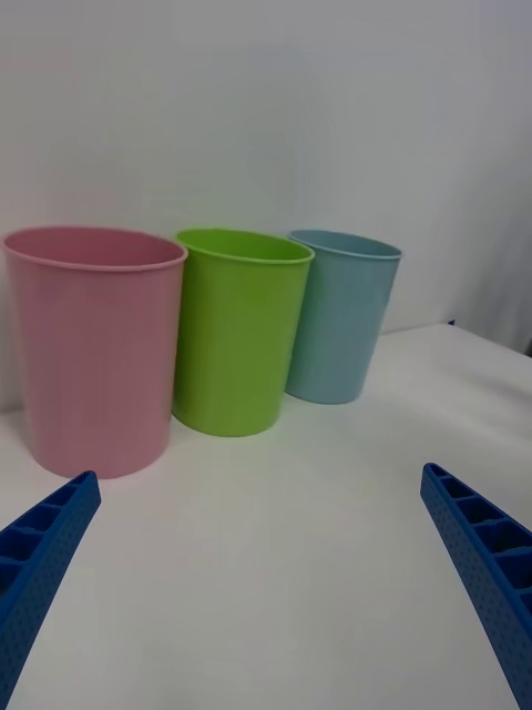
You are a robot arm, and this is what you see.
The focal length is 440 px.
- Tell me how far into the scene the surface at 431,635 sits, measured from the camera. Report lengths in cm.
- 33.7 centimeters
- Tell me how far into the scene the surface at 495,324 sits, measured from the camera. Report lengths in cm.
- 127.1 centimeters
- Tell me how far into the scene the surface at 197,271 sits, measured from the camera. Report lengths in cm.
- 46.1 centimeters
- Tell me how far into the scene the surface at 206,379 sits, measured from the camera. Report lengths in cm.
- 50.9 centimeters
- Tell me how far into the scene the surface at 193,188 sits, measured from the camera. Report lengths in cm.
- 55.3 centimeters
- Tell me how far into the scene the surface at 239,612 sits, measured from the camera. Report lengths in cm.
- 33.2 centimeters
